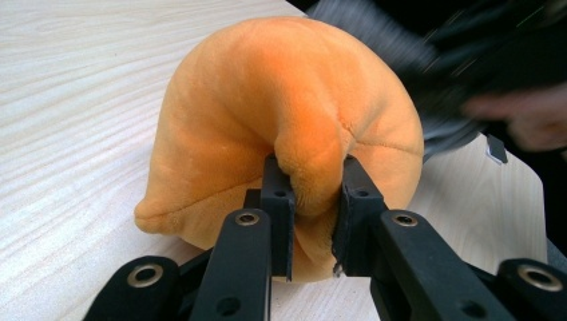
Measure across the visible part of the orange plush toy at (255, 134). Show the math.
Actual size ~ 10.5 cm
Edges: (163, 104), (415, 188)
Apparent size = sqrt((415 - 163)**2 + (188 - 104)**2) = 266 px
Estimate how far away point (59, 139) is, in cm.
17.3
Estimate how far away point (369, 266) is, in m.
0.08
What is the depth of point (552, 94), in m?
0.16
